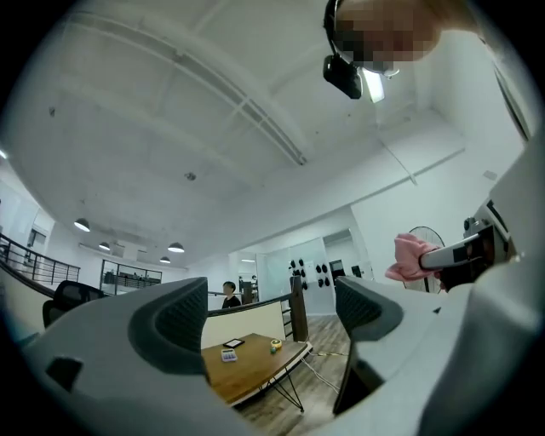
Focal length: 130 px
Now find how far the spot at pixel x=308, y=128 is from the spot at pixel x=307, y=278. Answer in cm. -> Roughly 390 cm in a straight line.
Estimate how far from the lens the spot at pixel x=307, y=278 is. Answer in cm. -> The depth is 369 cm.
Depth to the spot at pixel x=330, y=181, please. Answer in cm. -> Roughly 211 cm.
